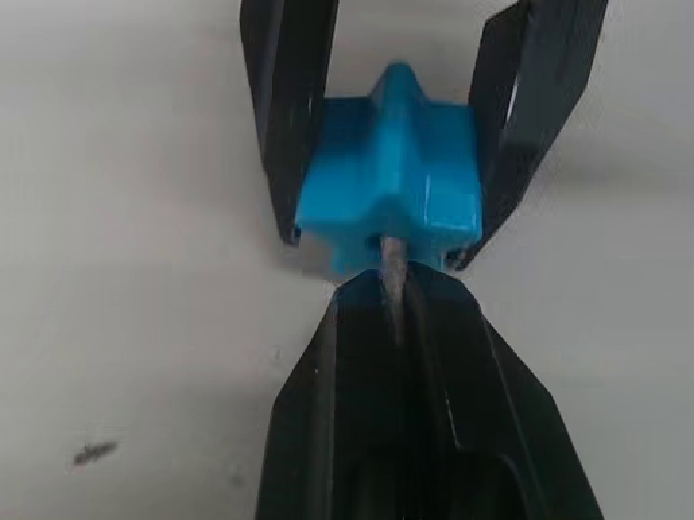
how far is the point at <189, 276> from the blue block located at <390, 189> in real life
(A) 8 mm
(B) 48 mm
(C) 26 mm
(D) 14 mm
(B) 48 mm
Find the distance between the blue block located at <390, 189> and the camera.
(A) 693 mm
(B) 347 mm
(C) 87 mm
(D) 174 mm
(C) 87 mm
Give me the range from the camera to the point at <475, 306>.
(A) 79 mm
(B) 40 mm
(C) 21 mm
(D) 11 mm
(A) 79 mm
How far is the point at <435, 286> from me, looking through this camera?
(A) 54 mm
(B) 129 mm
(C) 84 mm
(D) 35 mm
(C) 84 mm
How far would I have to move to get from the point at <146, 465> to the point at <475, 306> in a straight line?
(A) 126 mm
(B) 63 mm
(C) 16 mm
(D) 32 mm
(B) 63 mm
Which is nearer to the camera, would you say: the point at <445, 321> or the point at <329, 152>?
(A) the point at <329, 152>
(B) the point at <445, 321>
(B) the point at <445, 321>
